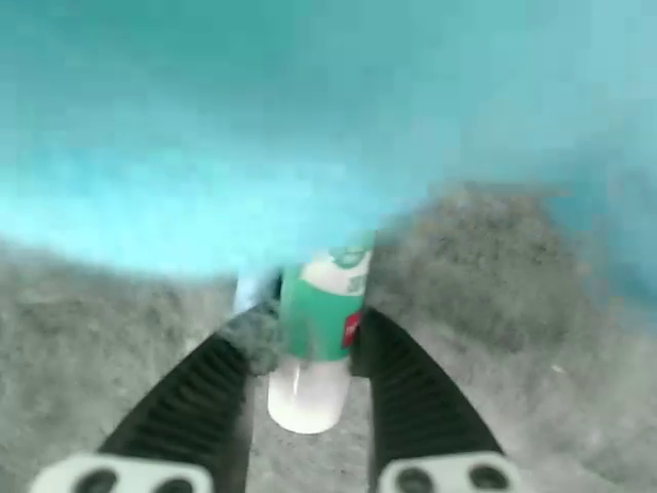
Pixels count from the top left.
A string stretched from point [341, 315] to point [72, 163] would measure 74 millimetres.
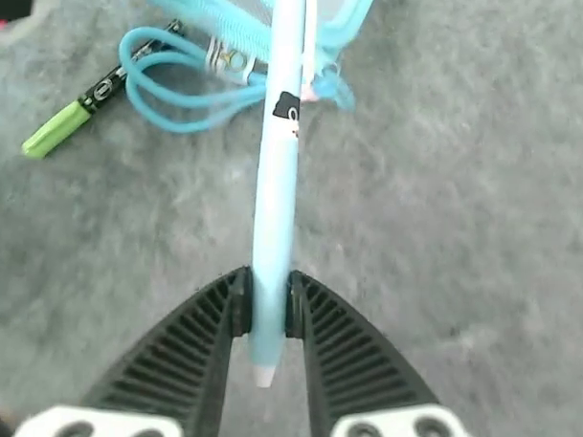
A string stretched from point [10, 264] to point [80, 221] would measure 47 millimetres.
